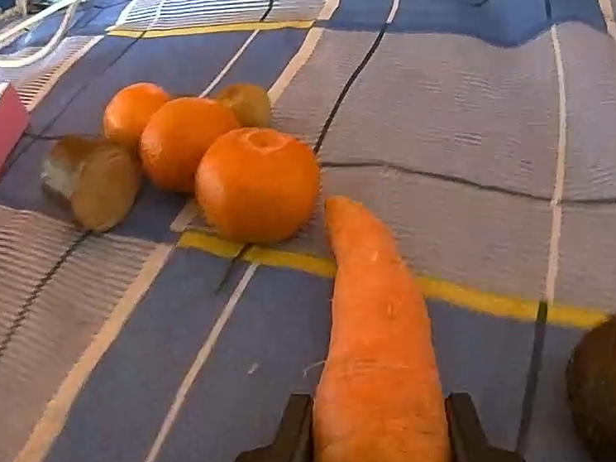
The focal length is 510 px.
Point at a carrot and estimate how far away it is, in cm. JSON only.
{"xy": [381, 425], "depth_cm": 9.9}
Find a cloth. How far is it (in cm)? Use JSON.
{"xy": [575, 137], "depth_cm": 18.6}
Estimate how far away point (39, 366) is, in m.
0.142
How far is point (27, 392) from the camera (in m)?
0.136
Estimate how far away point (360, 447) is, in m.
0.097
